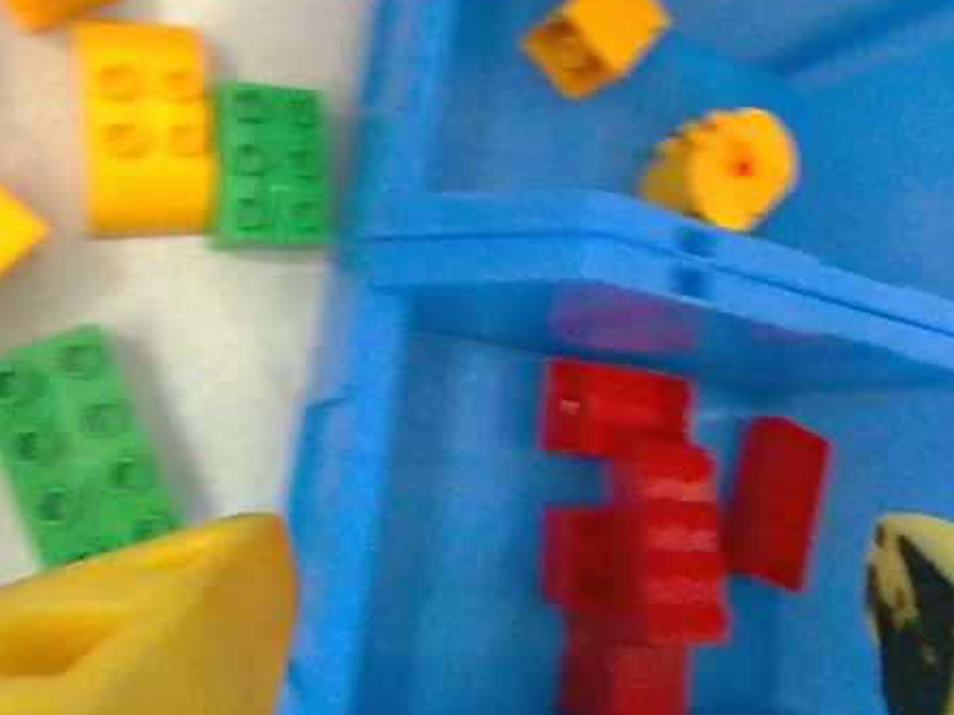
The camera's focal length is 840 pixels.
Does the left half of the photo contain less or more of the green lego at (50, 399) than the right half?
More.
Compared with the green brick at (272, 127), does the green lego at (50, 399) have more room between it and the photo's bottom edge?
No.
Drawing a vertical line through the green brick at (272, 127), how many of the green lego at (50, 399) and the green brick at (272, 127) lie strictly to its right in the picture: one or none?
None.
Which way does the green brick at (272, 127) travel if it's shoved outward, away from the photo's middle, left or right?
Left.
